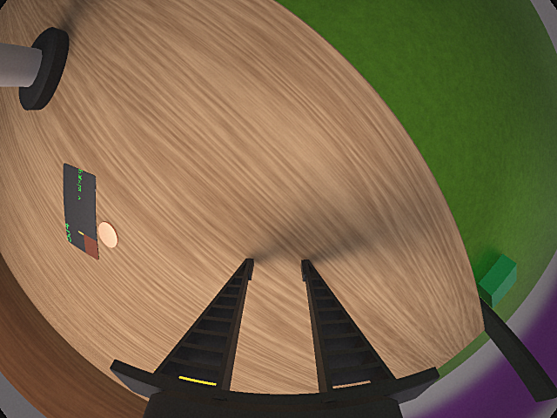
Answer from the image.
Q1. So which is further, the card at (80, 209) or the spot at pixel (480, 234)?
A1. I'd go with the spot at pixel (480, 234).

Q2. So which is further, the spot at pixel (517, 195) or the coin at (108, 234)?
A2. I'd go with the spot at pixel (517, 195).

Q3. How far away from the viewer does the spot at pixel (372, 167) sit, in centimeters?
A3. Looks like 12.7 cm.

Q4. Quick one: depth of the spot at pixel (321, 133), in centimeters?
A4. That's 12.1 cm.

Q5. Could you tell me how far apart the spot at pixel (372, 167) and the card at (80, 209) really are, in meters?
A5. Roughly 0.243 m.

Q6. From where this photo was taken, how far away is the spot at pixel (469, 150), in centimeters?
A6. Maybe 98.6 cm.

